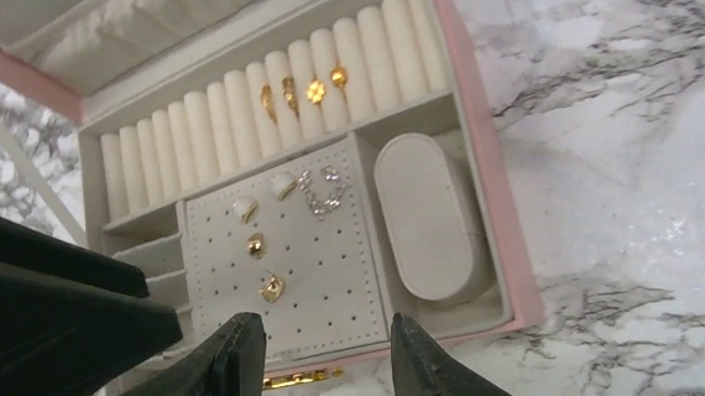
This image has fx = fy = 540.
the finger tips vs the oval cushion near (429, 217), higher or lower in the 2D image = Lower
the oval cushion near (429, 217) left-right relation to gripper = Right
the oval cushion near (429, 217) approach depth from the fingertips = 7 centimeters
